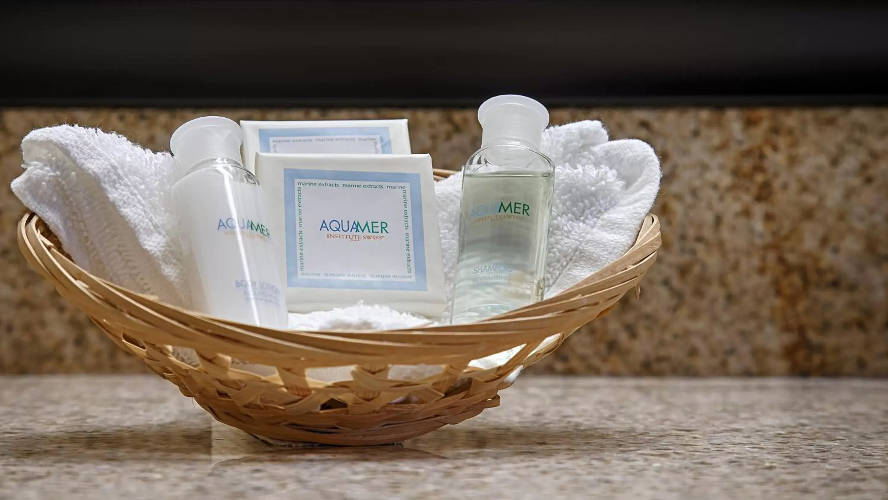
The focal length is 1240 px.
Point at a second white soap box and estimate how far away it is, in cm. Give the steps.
Pixel: (355, 229)
Edge pixels: (256, 171), (442, 280)
Size in the image = √((442 - 256)² + (280 - 171)²) = 216 px
Actual size ≈ 7.5 cm
Distance = focal length × actual size / size in the image = 1240 × 7.5 / 216 = 43.1 cm
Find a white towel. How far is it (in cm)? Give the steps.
Pixel: (149, 254)
Edge pixels: (16, 192), (642, 214)
Size in the image = √((642 - 16)² + (214 - 192)²) = 626 px
Actual size ≈ 20.1 cm
Distance = focal length × actual size / size in the image = 1240 × 20.1 / 626 = 39.8 cm
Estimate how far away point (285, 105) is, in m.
0.563
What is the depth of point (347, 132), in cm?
45.8
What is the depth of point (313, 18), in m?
0.565
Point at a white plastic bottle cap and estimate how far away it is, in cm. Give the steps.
Pixel: (206, 141)
Edge pixels: (170, 149), (242, 134)
Size in the image = √((242 - 170)² + (149 - 134)²) = 74 px
Actual size ≈ 2.4 cm
Distance = focal length × actual size / size in the image = 1240 × 2.4 / 74 = 40.2 cm
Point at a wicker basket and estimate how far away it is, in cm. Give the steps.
Pixel: (334, 348)
Edge pixels: (27, 259), (636, 286)
Size in the image = √((636 - 27)² + (286 - 259)²) = 610 px
Actual size ≈ 17.7 cm
Distance = focal length × actual size / size in the image = 1240 × 17.7 / 610 = 36.0 cm
